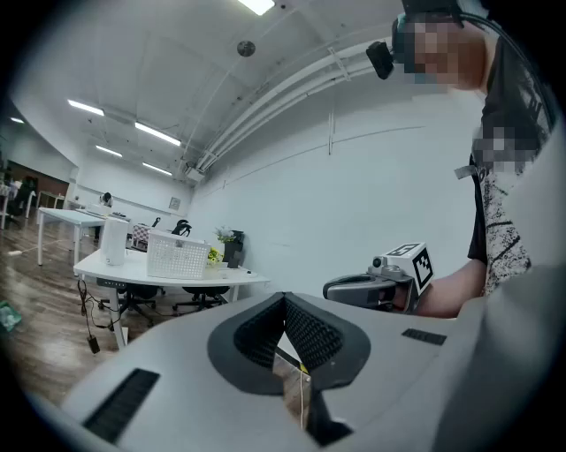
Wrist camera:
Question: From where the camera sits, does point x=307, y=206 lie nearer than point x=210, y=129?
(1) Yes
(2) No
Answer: 1

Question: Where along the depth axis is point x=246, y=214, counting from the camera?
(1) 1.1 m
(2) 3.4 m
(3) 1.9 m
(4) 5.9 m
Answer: 3

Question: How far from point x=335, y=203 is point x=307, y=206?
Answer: 0.3 m

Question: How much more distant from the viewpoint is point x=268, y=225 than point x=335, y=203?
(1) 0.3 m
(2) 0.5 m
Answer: 2

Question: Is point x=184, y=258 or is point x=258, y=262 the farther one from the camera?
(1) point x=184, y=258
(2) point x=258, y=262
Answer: 2

